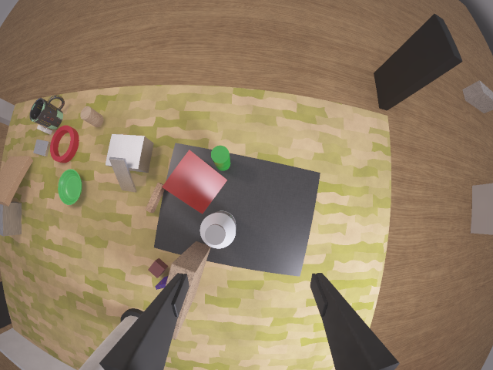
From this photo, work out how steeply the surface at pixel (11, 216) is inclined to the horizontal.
90 deg

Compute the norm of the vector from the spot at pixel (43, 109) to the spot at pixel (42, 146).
0.13 m

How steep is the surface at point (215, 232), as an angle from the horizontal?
0 deg

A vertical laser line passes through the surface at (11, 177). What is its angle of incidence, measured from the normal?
31 deg

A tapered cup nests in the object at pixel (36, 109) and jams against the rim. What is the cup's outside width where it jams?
0.06 m

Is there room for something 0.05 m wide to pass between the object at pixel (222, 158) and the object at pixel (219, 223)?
yep

